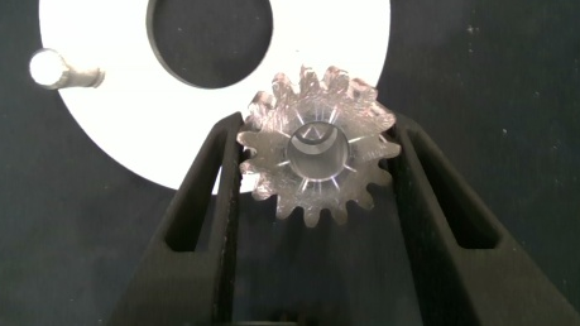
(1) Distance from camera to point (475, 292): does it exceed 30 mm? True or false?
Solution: true
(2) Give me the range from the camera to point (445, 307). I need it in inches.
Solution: 3.1 in
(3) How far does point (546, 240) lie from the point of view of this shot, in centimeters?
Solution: 17.6 cm
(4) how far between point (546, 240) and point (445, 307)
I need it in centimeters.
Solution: 12.4 cm
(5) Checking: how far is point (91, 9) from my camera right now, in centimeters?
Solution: 15.7 cm
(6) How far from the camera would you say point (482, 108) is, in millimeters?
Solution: 165 mm
